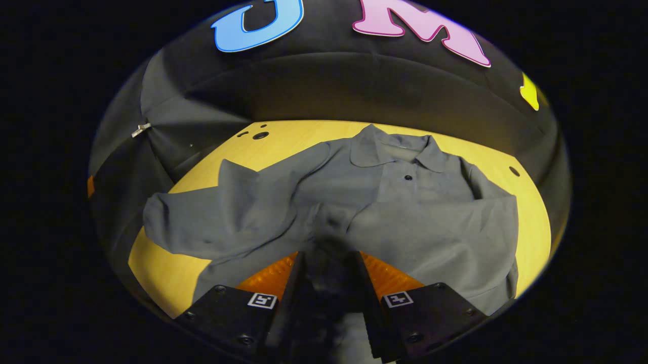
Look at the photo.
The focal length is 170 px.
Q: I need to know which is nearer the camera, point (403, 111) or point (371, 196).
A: Point (371, 196)
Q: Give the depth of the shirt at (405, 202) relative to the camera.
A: 0.224 m
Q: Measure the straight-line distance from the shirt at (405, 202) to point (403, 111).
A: 0.350 m
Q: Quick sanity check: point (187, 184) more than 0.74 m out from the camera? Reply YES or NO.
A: NO
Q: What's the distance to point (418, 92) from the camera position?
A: 0.319 m
